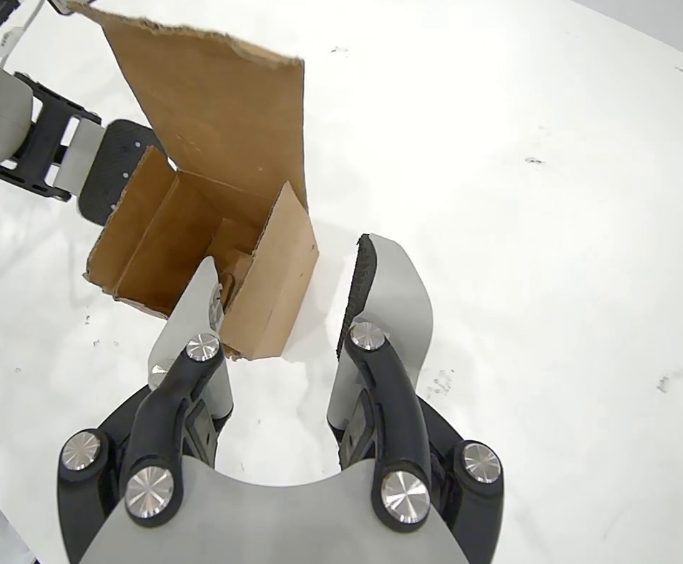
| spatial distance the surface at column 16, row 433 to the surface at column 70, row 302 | 109 millimeters |
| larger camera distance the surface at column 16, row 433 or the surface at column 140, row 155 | The surface at column 16, row 433 |
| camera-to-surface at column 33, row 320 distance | 249 millimeters |
